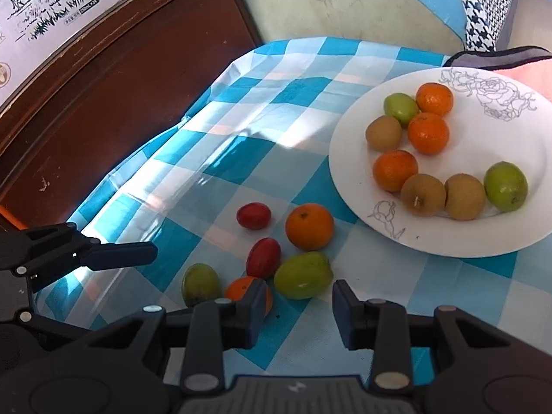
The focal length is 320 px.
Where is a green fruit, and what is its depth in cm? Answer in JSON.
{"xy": [304, 276], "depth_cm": 18.6}
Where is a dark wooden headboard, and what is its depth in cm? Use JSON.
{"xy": [125, 80], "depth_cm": 33.0}
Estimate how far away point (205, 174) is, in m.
0.31
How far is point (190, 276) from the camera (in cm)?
21.3
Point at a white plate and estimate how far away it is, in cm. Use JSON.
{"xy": [499, 119], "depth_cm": 22.5}
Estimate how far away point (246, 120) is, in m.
0.35
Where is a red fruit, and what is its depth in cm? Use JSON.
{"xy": [253, 215], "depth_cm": 24.0}
